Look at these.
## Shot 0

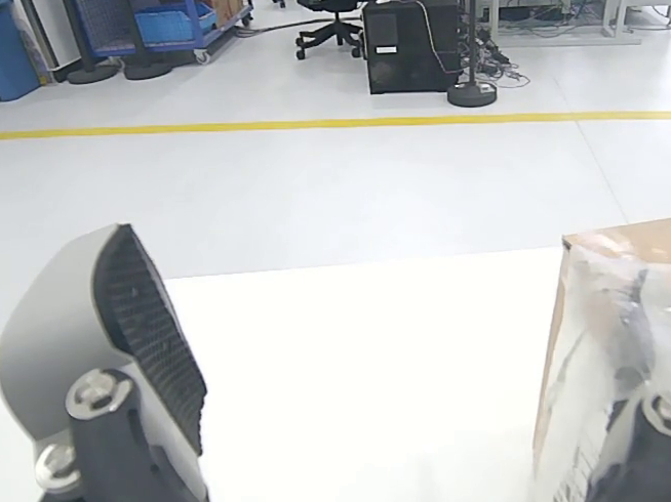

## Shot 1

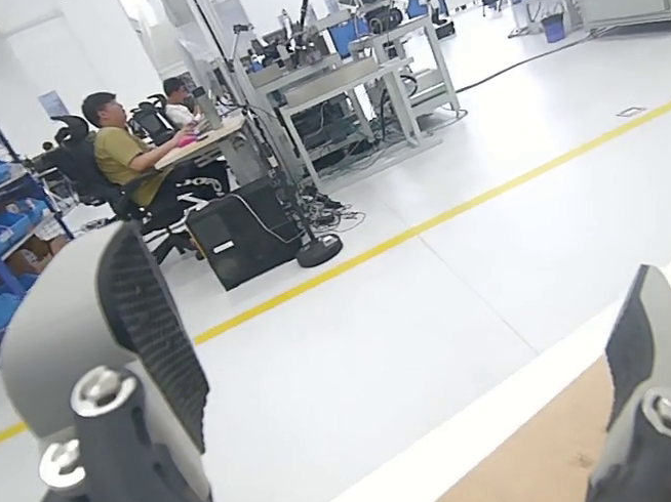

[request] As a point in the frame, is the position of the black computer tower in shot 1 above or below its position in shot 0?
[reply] below
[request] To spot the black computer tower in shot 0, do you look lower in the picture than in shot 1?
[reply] no
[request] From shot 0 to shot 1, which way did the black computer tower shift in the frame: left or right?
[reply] left
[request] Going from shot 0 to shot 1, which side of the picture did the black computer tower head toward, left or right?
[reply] left
